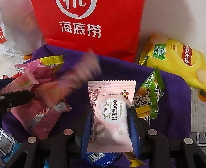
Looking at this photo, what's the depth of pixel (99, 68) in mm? Measured from the camera, pixel (99, 68) is 251 millimetres away.
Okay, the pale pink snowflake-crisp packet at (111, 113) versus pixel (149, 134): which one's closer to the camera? Comparing the pale pink snowflake-crisp packet at (111, 113) and pixel (149, 134), the smaller distance from the camera belongs to pixel (149, 134).
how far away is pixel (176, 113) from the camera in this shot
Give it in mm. Along the camera's viewing axis, pixel (176, 113) is 178 millimetres out.
